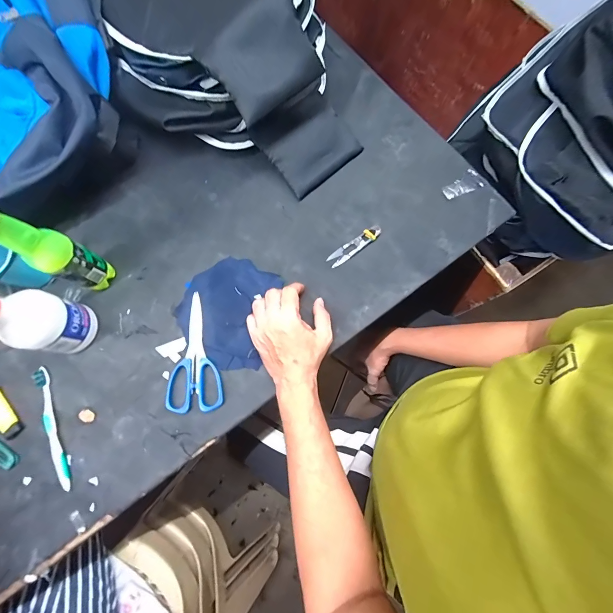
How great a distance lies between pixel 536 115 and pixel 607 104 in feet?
0.410

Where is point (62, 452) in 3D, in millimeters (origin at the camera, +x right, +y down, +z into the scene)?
(-349, 209, 428)

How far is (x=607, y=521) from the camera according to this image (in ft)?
0.497

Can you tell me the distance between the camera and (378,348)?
0.620 m

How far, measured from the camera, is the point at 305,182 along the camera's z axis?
512mm

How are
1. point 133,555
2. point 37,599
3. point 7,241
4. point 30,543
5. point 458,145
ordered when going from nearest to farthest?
1. point 7,241
2. point 30,543
3. point 37,599
4. point 133,555
5. point 458,145

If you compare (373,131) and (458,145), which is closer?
(373,131)

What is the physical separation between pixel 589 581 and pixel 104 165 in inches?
28.07

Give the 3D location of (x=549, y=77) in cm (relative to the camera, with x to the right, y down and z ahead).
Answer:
(43.5, -41.0, 53.5)

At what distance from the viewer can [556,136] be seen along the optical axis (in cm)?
52.0

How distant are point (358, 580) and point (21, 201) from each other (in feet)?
2.262

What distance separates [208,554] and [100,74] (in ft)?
3.160

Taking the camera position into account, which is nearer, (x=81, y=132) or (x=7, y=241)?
(x=7, y=241)

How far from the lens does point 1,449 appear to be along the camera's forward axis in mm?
430

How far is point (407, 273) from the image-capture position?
19.22 inches

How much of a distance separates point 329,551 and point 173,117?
619 millimetres

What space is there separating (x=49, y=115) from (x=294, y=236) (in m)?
0.376

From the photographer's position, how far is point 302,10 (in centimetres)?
50.6

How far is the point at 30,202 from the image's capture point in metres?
0.483

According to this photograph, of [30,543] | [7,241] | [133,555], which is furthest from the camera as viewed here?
[133,555]

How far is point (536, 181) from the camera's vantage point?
520 mm

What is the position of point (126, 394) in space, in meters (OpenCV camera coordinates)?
(-0.271, 0.132, 0.450)
